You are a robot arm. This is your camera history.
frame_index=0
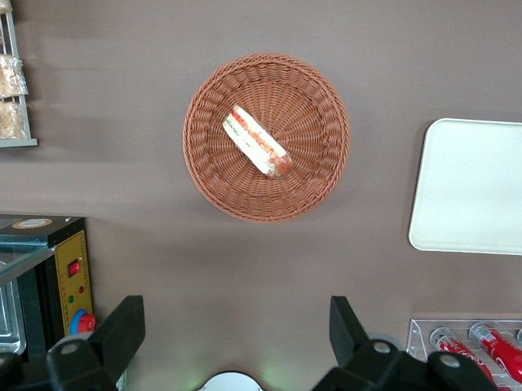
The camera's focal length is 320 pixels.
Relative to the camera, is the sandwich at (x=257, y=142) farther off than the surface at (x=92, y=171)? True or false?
false
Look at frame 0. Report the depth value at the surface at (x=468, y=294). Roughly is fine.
0.69 metres
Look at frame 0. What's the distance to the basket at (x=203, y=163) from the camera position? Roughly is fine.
0.59 metres
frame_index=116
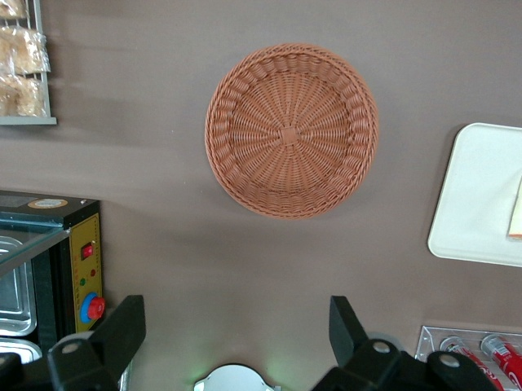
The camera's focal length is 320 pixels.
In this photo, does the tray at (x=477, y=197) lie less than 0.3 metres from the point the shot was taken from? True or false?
false
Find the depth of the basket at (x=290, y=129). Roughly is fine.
0.58 metres
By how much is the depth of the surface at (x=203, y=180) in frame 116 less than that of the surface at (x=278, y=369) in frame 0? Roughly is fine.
0.11 metres
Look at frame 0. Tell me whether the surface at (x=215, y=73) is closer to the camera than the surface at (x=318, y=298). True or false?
true
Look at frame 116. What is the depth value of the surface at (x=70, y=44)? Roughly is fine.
0.56 metres
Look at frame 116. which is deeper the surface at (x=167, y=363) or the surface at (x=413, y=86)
the surface at (x=167, y=363)
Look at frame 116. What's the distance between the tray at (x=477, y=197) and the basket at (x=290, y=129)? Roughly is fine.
0.39 metres
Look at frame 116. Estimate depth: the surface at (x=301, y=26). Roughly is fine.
0.54 metres
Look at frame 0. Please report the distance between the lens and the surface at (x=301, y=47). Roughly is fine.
0.57 metres
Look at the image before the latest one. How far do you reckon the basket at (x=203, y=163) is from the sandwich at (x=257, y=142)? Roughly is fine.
0.13 metres
